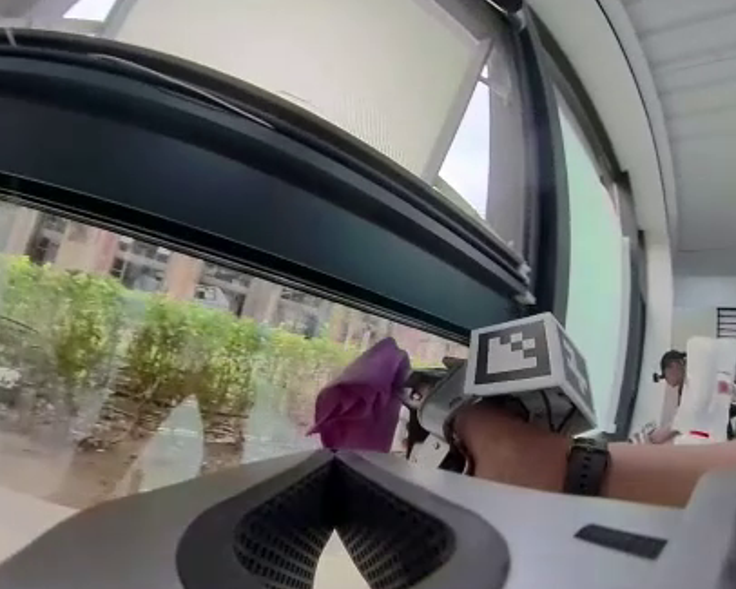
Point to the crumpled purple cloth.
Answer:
(365,397)

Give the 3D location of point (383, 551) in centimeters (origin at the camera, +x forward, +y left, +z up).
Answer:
(6.8, -0.8, -8.3)

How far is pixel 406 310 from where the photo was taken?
1.086 ft

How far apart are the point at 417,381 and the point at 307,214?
190 millimetres

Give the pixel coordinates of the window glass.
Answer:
(64,376)

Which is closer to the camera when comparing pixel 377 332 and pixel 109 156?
pixel 109 156

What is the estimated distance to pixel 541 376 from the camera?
0.558 feet

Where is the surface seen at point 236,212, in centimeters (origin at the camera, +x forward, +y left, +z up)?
(18.0, 9.3, 6.0)

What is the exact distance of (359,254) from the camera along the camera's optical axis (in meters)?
0.240

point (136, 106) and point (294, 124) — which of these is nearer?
point (136, 106)

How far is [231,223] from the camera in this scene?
17.8cm

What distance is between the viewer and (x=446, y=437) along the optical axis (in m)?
0.197

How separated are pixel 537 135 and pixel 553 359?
492 mm

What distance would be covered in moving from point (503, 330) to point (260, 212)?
21.2 centimetres

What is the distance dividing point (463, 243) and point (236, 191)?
0.751 ft

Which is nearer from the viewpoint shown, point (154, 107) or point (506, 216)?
point (154, 107)

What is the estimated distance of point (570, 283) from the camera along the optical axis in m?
0.427

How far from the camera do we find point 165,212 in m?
0.153

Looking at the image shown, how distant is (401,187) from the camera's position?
247mm
